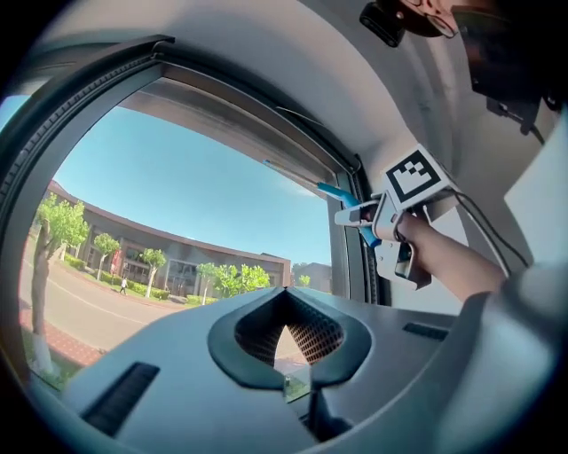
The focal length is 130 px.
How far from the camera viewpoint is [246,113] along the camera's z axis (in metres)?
0.37

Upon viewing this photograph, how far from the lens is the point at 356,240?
424 mm

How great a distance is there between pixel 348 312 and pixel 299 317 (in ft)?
0.12

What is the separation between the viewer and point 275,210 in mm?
458

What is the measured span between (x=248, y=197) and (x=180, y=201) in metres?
0.20

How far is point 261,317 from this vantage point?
0.240 ft

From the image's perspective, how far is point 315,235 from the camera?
524 millimetres

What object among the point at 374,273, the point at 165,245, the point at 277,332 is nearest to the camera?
the point at 277,332

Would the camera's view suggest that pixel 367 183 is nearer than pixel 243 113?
No

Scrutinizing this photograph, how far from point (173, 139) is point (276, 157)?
365 mm

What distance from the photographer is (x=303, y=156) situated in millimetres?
525

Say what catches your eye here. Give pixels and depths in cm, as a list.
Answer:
- squeegee (335, 193): 26.4 cm

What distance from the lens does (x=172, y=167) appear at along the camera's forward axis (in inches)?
11.76

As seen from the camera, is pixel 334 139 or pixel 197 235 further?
pixel 334 139

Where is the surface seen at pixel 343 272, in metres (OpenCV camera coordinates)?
(0.211, 0.181, 0.453)

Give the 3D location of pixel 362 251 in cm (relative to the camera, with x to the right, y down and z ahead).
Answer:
(25.4, 9.3, 40.1)

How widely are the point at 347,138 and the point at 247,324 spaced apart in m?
0.65

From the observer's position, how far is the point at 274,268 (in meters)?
0.41
